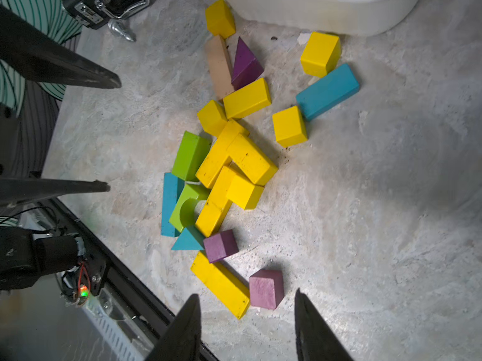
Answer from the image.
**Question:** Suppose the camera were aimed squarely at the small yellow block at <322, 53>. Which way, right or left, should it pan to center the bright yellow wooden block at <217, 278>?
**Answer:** left

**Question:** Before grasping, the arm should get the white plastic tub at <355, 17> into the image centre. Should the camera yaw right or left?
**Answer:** right

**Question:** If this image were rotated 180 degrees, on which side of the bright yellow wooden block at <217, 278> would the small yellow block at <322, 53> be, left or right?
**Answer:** left

